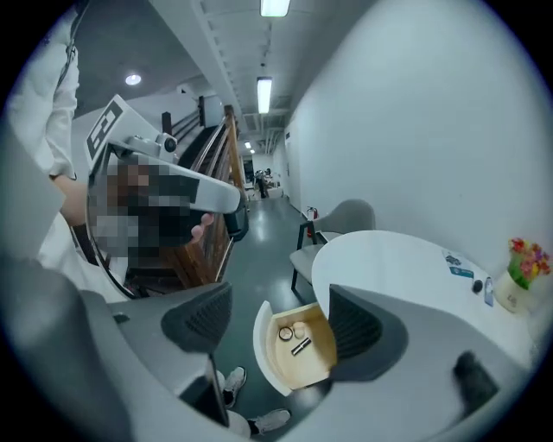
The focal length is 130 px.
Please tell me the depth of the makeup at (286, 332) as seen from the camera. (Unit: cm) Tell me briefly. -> Close to 37.9 cm.
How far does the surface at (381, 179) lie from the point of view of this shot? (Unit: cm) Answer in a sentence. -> The camera is 68.8 cm from the surface at (381, 179).
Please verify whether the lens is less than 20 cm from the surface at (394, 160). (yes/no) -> no
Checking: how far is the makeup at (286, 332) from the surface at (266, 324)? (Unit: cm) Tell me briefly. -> Around 12.4 cm, point to point.
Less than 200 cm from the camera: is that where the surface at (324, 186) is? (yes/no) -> yes
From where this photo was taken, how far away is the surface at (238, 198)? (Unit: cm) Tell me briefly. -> Close to 10.6 cm.
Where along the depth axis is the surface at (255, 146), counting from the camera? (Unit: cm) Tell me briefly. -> Approximately 410.3 cm.
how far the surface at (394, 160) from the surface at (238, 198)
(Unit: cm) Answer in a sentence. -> That's roughly 88.0 cm.
